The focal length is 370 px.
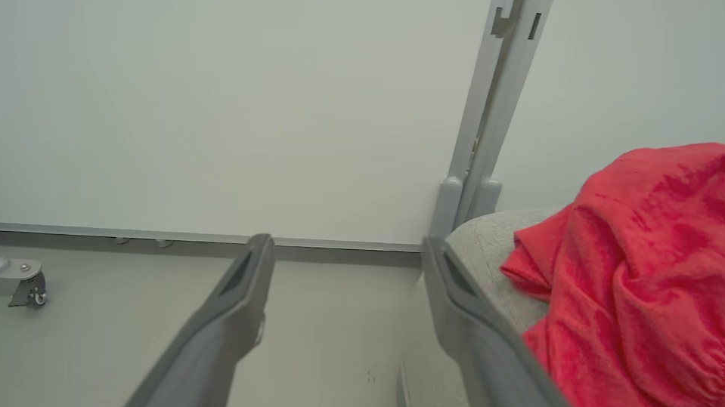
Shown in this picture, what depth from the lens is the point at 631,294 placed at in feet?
0.63

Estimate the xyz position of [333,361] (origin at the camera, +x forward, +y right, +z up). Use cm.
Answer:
(59.6, -4.6, -25.9)

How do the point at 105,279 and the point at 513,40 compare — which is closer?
the point at 513,40

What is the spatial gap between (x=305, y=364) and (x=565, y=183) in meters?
0.55

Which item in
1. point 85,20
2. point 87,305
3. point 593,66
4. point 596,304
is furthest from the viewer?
point 87,305

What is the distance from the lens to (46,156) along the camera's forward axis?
0.60 meters

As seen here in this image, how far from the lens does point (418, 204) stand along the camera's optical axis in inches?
27.25

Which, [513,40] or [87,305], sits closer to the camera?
[513,40]

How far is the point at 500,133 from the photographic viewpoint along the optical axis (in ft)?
2.06

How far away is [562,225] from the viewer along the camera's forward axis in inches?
11.36

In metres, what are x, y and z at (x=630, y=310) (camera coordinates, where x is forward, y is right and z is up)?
(0.192, 0.135, -0.054)

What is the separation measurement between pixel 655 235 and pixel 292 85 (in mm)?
485

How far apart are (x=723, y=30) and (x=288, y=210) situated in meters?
0.72

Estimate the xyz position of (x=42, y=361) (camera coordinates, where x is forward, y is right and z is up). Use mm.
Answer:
(535, -510, -253)

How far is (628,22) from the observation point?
0.54 m

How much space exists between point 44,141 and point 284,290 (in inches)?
19.41

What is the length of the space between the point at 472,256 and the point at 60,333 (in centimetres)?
67.7

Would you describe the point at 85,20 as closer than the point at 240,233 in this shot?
Yes

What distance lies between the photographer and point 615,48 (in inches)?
22.11

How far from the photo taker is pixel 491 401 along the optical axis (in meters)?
0.07

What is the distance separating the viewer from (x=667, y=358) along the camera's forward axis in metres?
0.18

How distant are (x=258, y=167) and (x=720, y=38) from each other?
72.5cm

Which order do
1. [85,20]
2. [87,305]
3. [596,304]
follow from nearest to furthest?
[596,304] → [85,20] → [87,305]
